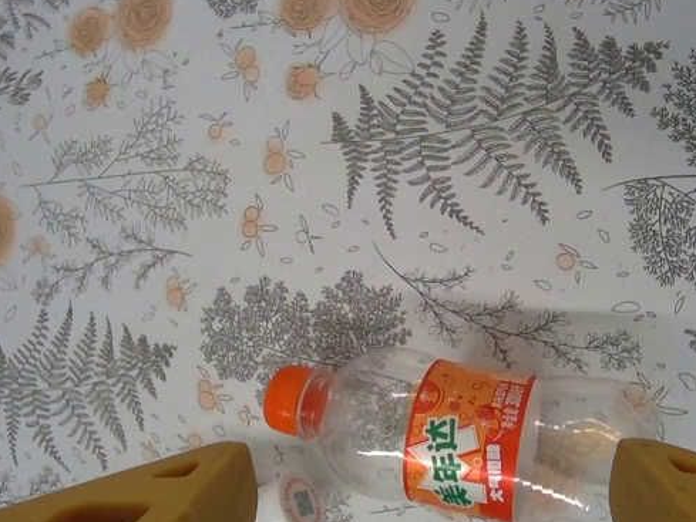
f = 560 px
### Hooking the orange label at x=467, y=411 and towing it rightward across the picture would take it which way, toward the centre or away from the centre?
away from the centre

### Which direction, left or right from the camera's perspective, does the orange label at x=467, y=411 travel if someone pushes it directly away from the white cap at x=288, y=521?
right

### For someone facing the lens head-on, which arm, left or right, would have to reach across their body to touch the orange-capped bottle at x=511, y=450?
right

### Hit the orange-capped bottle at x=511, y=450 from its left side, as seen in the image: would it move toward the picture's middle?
no

